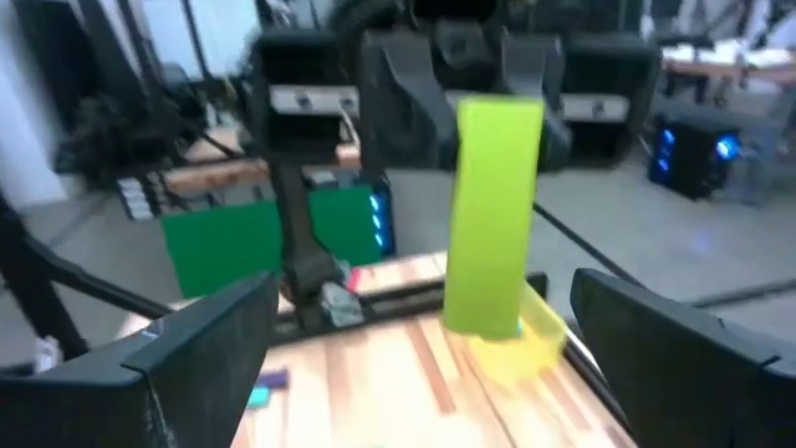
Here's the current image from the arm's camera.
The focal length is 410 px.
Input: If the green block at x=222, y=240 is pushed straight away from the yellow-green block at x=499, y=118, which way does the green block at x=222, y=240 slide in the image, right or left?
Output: left
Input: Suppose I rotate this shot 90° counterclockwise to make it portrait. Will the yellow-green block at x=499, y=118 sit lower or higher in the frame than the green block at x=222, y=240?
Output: higher
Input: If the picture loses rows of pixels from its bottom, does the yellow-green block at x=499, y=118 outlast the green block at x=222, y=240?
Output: yes
